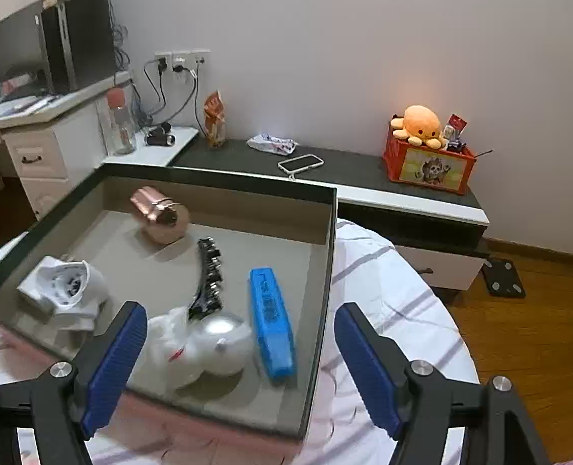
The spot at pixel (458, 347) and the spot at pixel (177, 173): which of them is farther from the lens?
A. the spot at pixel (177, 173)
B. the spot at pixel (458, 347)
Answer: A
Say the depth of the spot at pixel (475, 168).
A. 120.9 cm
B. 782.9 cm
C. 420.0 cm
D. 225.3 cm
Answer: A
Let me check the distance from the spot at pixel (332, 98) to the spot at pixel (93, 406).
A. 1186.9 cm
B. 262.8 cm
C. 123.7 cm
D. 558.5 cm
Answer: C
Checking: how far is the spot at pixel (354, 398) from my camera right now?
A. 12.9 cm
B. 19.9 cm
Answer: B
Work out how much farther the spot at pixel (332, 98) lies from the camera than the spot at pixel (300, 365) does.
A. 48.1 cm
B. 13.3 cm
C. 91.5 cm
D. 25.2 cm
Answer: C
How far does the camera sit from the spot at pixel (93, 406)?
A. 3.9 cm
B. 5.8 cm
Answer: B
